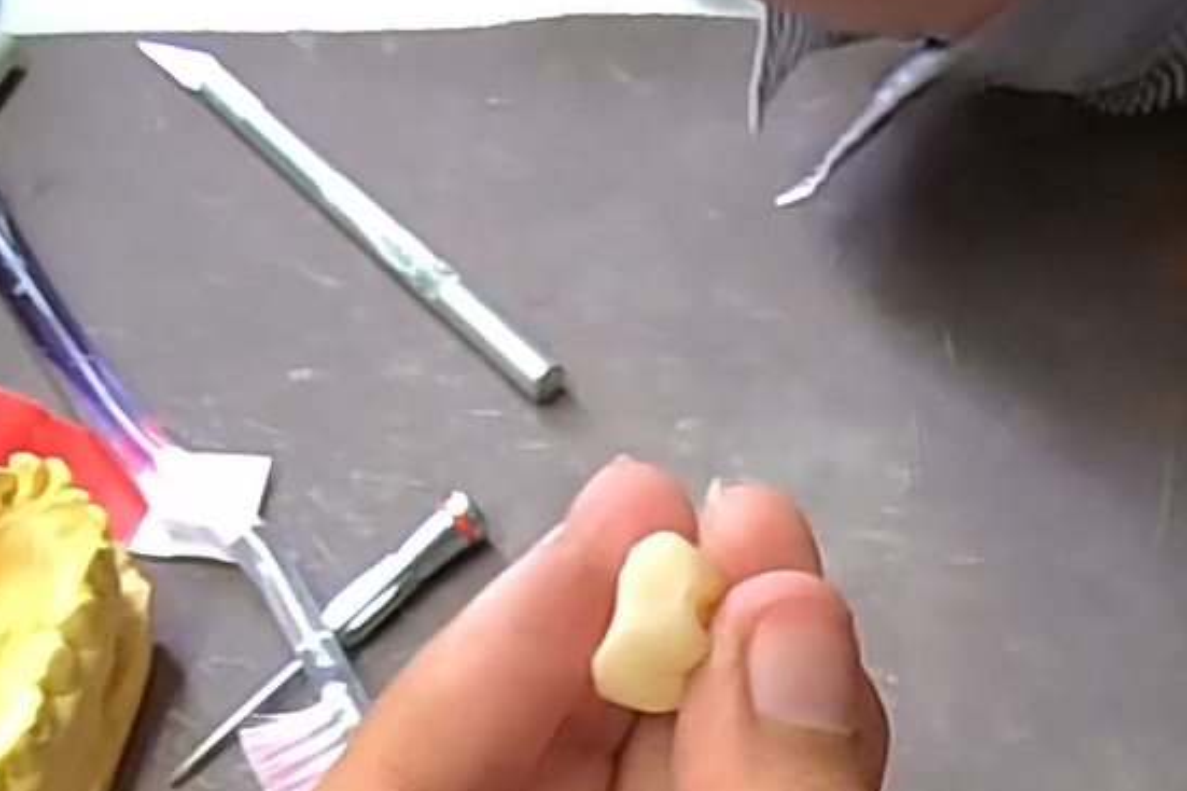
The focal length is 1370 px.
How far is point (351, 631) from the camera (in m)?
0.204
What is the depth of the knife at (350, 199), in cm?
27.9
